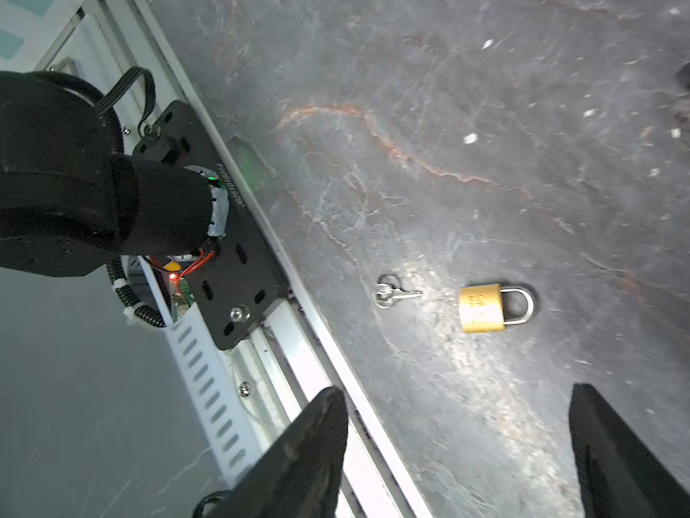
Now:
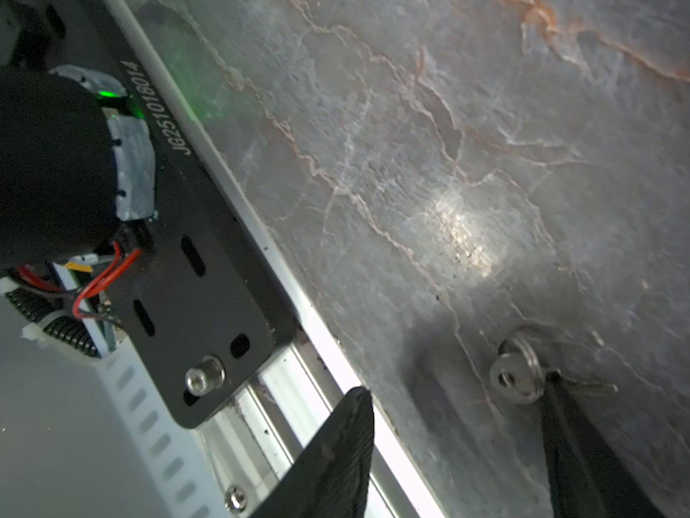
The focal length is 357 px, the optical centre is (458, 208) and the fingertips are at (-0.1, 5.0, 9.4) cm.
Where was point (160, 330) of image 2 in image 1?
[215, 296]
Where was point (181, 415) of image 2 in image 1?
[220, 342]
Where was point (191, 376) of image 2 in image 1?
[234, 311]
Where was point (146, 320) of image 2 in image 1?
[208, 291]
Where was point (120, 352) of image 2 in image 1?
[183, 319]
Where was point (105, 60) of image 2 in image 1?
[210, 163]
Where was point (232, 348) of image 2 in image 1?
[255, 298]
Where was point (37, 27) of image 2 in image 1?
[175, 147]
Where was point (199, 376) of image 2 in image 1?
[238, 312]
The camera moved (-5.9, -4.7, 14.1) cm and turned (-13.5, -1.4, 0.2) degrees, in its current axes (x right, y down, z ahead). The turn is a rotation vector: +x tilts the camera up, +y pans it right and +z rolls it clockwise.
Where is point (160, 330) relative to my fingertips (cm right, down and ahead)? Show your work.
In image 1: (215, 296)
Lens distortion: small
Corrected for the turn = (215, 296) rotated by (13.5, 1.4, -0.2) degrees = (234, 210)
Shift in y = 210 - 330 = -120 px
Pixels from centre = 210 - 208 = 2 px
Depth = (focal length * move down - pixels from centre * move ahead) / shift = (357 * (-4.7) - 2 * 14.1) / (-120) = (-1677.9 - 28.2) / (-120) = -1706.1 / (-120) = 14.2 cm
Right of the camera ~ -11.9 cm
Down from the camera ~ 4.5 cm
Offset = (right, down, depth) - fingertips = (-11.9, 4.5, 14.2) - (-0.1, 5.0, 9.4) = (-11.8, -0.5, 4.8) cm
Between the fingers? no
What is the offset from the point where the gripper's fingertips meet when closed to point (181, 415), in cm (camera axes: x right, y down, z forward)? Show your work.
In image 1: (220, 342)
Lens distortion: small
Corrected for the turn = (220, 342) rotated by (13.5, 1.4, -0.2) degrees = (246, 252)
Shift in y = 252 - 415 = -163 px
Pixels from centre = 252 - 208 = 44 px
Depth = (focal length * move down - pixels from centre * move ahead) / shift = (357 * (-4.7) - 44 * 14.1) / (-163) = (-1677.9 - 620.4) / (-163) = -2298.3 / (-163) = 14.1 cm
Right of the camera ~ -11.0 cm
Down from the camera ~ 7.7 cm
Offset = (right, down, depth) - fingertips = (-11.0, 7.7, 14.1) - (-0.1, 5.0, 9.4) = (-10.9, 2.7, 4.7) cm
Between the fingers? no
